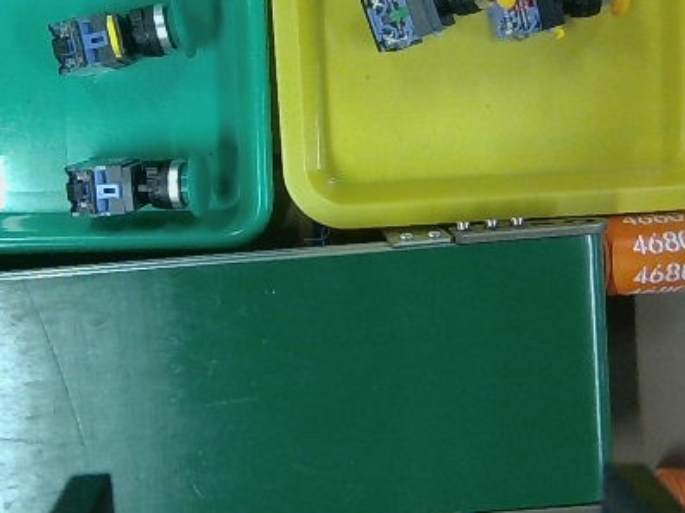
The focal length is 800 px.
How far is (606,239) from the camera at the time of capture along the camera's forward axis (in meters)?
0.462

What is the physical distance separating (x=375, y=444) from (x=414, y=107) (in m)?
0.197

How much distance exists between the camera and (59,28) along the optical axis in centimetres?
43.7

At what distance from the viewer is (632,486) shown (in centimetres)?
13.9

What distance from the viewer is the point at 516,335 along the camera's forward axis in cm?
43.9

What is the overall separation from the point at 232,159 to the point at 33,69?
133 millimetres

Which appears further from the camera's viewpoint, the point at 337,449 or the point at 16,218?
the point at 16,218

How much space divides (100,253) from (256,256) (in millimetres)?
115

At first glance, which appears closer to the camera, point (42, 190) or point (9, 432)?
point (9, 432)

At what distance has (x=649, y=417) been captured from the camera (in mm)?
527

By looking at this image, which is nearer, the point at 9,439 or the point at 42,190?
the point at 9,439

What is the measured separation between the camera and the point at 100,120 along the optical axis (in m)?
0.480

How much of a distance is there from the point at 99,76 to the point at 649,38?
1.085 ft

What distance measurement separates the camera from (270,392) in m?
0.440

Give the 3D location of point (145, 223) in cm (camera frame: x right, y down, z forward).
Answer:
(-11.9, -2.0, 48.0)

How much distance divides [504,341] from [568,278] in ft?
0.154

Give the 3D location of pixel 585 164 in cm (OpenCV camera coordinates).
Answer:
(14.7, -5.6, 49.4)

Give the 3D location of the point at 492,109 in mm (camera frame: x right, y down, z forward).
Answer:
(91, -89, 486)

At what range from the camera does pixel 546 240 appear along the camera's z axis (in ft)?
1.409

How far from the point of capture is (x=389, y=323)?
435 millimetres

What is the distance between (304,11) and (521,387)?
0.794 feet
